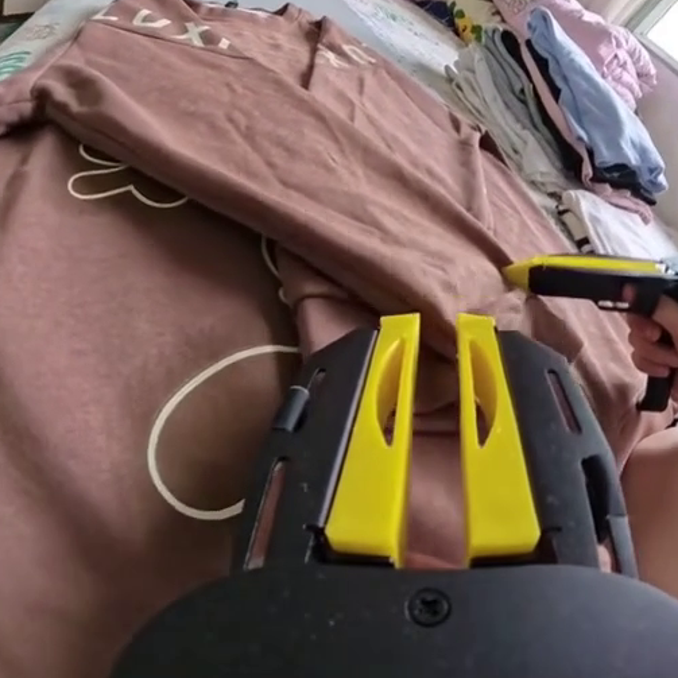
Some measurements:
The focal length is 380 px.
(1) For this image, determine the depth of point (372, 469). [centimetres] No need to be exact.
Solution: Roughly 8 cm.
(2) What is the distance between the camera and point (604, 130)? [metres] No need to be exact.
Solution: Estimated at 0.46 m.
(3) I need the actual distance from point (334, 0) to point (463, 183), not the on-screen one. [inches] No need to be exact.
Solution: Just about 30 in.
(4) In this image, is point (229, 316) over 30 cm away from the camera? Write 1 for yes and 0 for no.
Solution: 0
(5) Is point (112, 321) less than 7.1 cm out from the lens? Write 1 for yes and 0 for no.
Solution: 0
